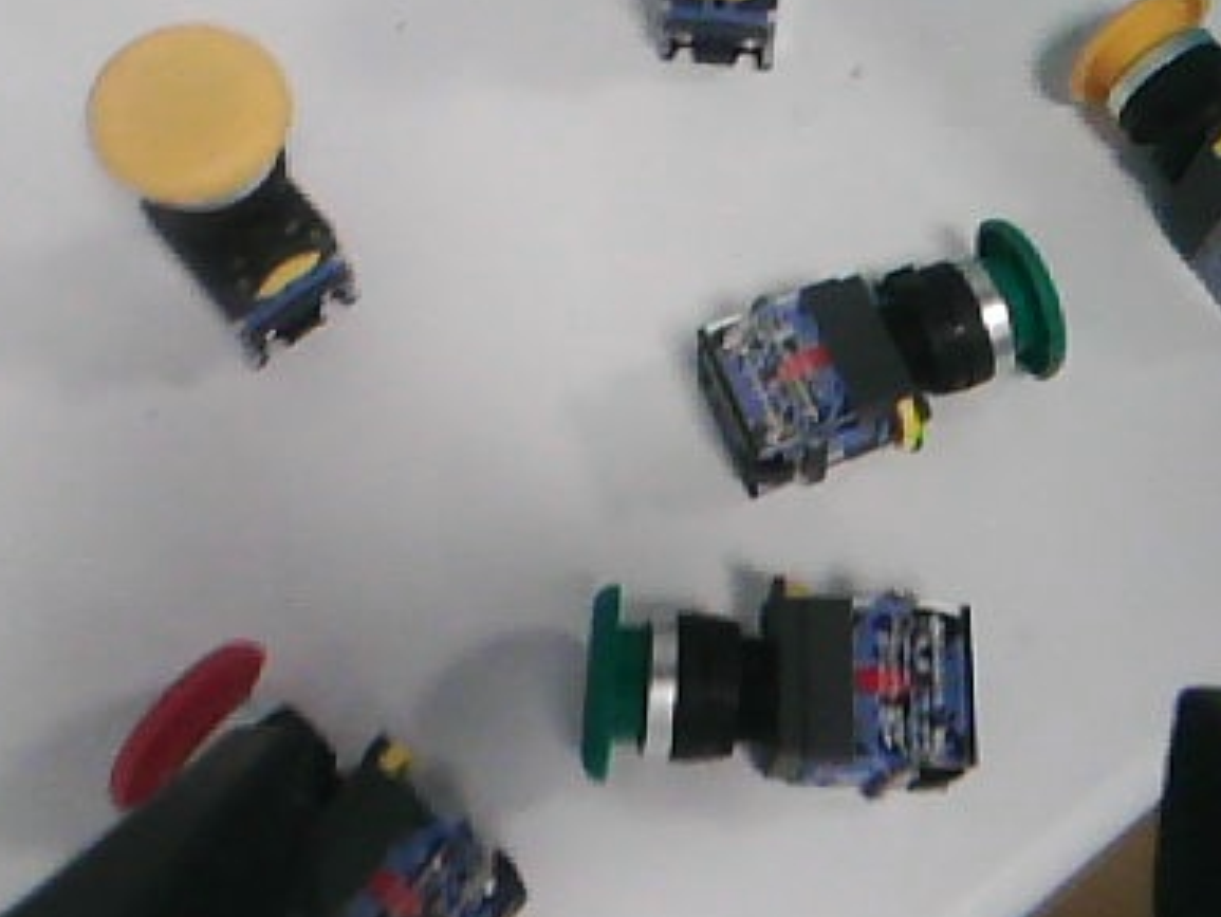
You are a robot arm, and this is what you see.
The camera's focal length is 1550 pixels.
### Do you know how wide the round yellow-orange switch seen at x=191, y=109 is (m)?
about 0.038 metres

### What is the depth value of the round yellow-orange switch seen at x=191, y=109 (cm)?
about 30.4 centimetres

